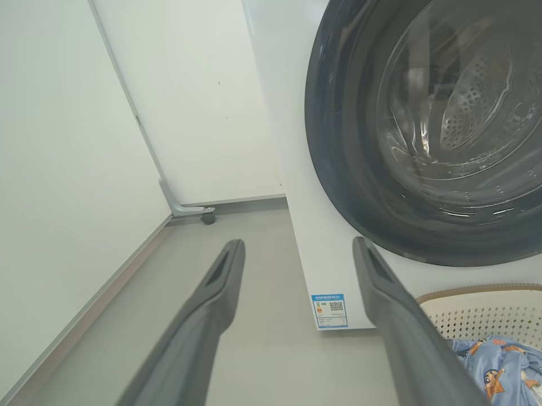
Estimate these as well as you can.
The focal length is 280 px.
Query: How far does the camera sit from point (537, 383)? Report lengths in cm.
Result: 33.6
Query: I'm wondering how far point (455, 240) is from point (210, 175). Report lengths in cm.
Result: 80.4
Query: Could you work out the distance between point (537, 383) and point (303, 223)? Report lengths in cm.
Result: 38.7
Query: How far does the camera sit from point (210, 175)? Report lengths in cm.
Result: 100.3
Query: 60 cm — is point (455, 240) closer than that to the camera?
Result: yes
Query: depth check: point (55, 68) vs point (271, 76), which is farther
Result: point (55, 68)
